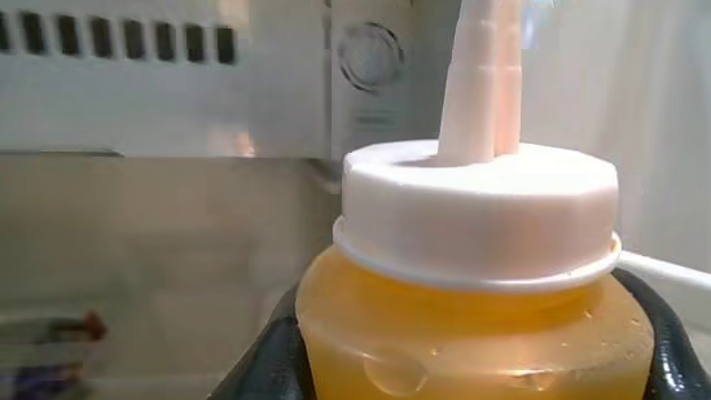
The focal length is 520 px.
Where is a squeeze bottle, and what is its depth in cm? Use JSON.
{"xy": [479, 347], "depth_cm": 5.7}
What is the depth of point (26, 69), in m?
0.256
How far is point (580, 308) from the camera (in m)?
0.063
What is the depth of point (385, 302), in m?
0.061
